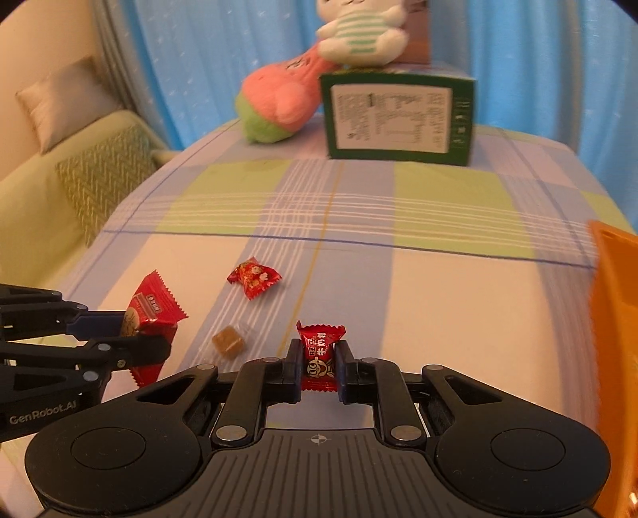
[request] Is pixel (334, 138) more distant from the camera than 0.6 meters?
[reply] no
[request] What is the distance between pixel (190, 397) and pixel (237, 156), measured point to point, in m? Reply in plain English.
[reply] The vector from pixel (190, 397) to pixel (237, 156) has a length of 0.467 meters.
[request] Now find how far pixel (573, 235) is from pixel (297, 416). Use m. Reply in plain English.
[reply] distance from pixel (297, 416) to pixel (573, 235) is roughly 0.343 meters
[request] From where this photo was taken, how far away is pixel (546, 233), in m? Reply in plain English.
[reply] From where the picture was taken, pixel (546, 233) is about 0.256 meters away.
